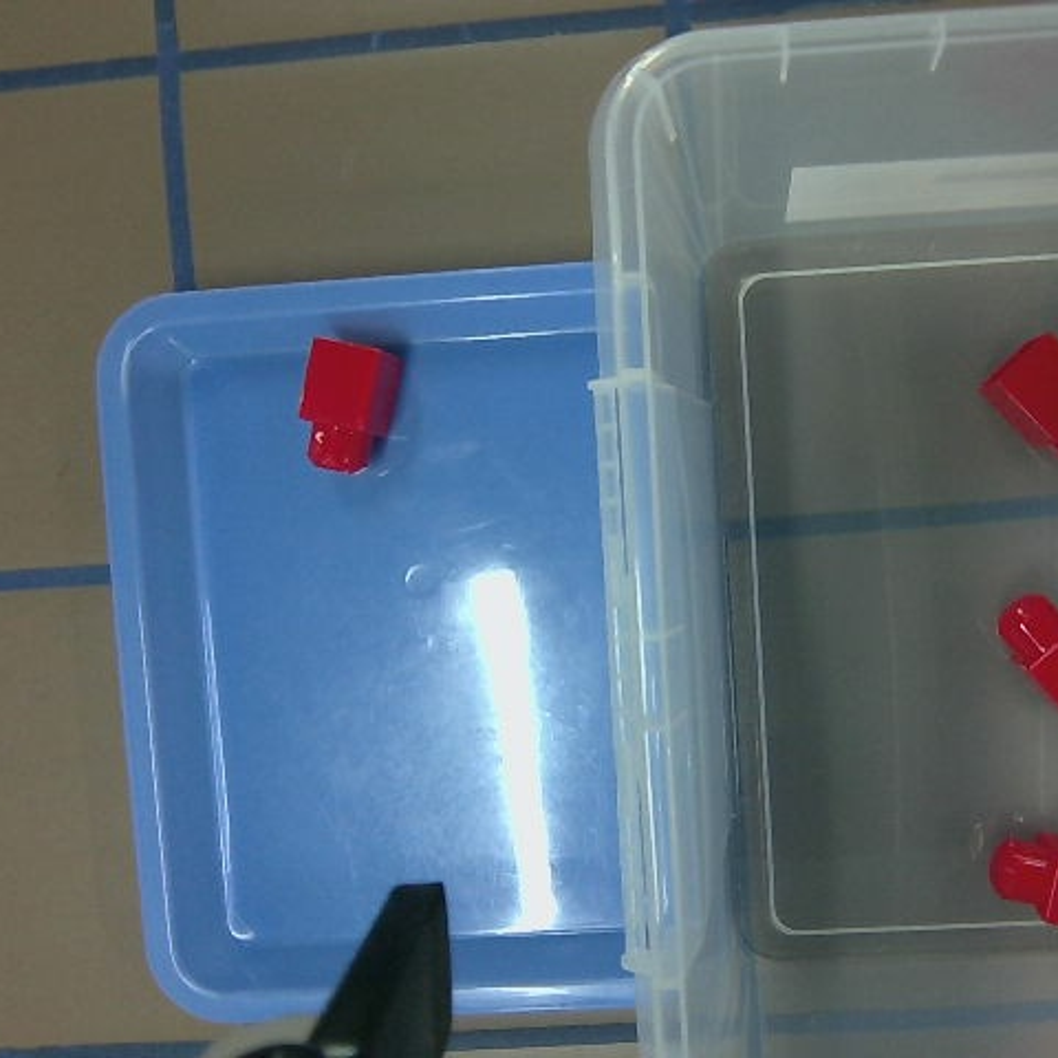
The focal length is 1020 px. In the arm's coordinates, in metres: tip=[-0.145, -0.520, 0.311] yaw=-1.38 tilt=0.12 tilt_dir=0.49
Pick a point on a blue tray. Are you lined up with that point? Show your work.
Blue tray: pixel (364, 660)
Spot straight below the gripper: (733, 657)
Offset right in the image: about -0.175 m
Offset up in the image: about 0.001 m
Image right, in the arm's axes = (cos(yaw), sin(yaw)) = (cos(-1.38), sin(-1.38)) = (0.190, -0.982)
Image up, in the arm's axes = (-sin(yaw), cos(yaw)) = (0.982, 0.190)
Move = offset right * image right + offset up * image up = -0.175 * (0.190, -0.982) + 0.001 * (0.982, 0.190) = (-0.032, 0.172) m
Goal = tip + move = (-0.145, -0.520) + (-0.032, 0.172) = (-0.177, -0.348) m
Length of the move = sqrt((-0.032)^2 + 0.172^2) = 0.175 m
Lined up (within 0.02 m)? 0.175 >= 0.02, so no
